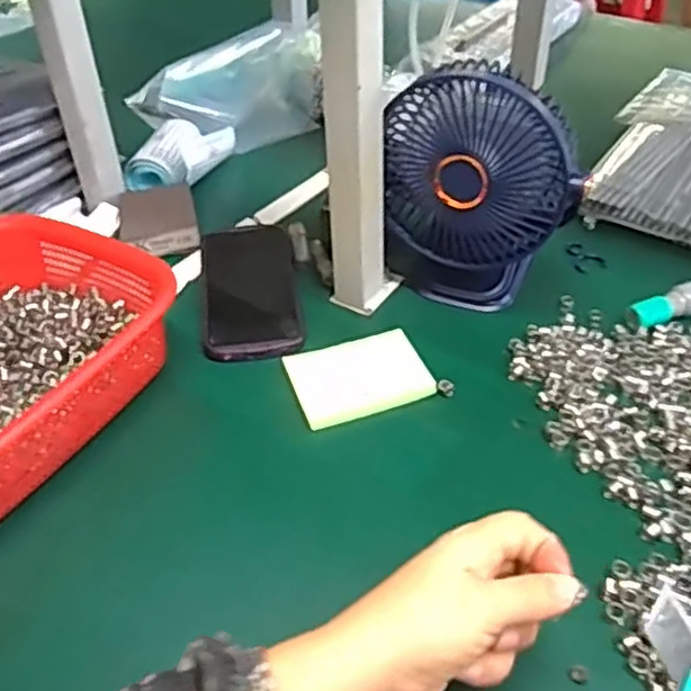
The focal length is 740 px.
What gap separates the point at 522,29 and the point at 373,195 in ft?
1.029

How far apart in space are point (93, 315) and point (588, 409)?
36.9cm

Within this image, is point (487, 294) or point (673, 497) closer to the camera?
point (673, 497)

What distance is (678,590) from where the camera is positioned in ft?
1.328

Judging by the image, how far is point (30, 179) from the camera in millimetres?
687

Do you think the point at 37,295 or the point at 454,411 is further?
the point at 37,295

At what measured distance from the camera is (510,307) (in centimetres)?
60.3

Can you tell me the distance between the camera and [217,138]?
2.608 feet

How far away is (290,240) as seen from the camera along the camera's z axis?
26.38 inches

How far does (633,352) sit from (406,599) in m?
0.332

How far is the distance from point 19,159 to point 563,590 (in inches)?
23.39

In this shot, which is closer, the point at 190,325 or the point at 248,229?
the point at 190,325

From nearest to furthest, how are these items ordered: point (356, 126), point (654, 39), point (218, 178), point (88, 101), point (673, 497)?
point (673, 497)
point (356, 126)
point (88, 101)
point (218, 178)
point (654, 39)

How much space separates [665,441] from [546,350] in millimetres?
108

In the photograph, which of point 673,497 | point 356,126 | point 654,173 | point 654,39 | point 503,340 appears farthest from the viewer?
point 654,39

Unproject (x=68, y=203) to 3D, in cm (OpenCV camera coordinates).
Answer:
(-27.4, -14.1, 72.8)

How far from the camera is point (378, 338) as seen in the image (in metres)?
0.562

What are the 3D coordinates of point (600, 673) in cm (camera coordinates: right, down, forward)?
(13.1, 16.8, 37.7)

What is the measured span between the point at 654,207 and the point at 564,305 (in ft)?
0.559

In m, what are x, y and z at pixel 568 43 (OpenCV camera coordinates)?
(0.342, -0.463, 1.127)

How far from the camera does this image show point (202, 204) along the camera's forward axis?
86.0cm

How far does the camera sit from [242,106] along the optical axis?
2.905 ft

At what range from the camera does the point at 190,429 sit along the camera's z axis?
527 millimetres
